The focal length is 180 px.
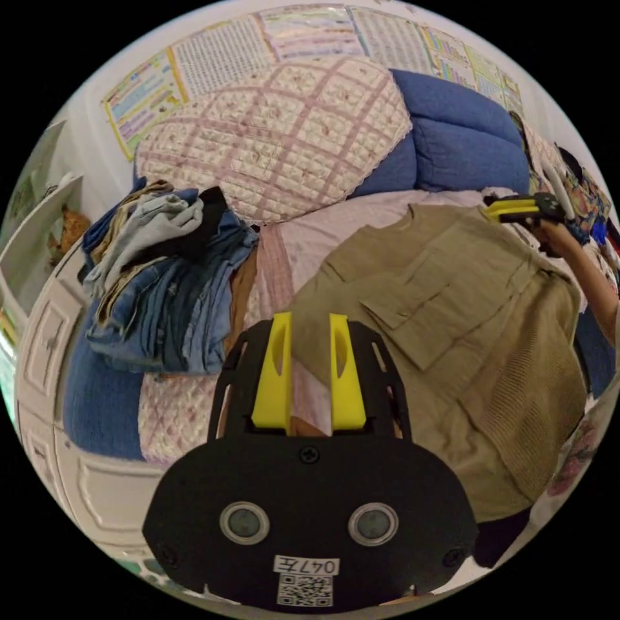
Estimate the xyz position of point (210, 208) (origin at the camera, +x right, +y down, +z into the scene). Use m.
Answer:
(-0.357, -0.375, 0.510)

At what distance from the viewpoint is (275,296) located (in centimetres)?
54.1

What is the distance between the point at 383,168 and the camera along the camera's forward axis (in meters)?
0.63

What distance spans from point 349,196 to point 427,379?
0.79 meters

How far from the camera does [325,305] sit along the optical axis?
460 millimetres

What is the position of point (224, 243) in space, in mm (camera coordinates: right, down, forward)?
(-294, -243, 532)

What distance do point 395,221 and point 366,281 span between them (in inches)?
14.44

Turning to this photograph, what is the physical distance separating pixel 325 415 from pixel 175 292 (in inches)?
17.62

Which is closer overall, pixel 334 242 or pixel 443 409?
pixel 443 409

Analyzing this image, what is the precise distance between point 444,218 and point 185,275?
94.4cm

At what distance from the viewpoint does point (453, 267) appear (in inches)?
17.57

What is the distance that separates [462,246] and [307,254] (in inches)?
22.26

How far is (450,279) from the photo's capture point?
0.43 meters

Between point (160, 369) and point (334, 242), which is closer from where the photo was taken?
point (160, 369)

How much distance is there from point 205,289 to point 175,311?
11.5cm

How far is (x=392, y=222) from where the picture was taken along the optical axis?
615 mm

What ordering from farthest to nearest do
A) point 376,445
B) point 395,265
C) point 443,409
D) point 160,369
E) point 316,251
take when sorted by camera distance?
point 316,251 → point 395,265 → point 160,369 → point 443,409 → point 376,445

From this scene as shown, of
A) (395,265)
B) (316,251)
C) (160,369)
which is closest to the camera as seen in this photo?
(160,369)

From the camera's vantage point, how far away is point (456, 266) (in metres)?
0.45

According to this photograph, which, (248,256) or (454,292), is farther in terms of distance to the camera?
(248,256)

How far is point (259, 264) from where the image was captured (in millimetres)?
630

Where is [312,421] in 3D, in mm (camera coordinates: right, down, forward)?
(-1, 217, 340)

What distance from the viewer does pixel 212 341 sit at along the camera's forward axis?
0.45 meters
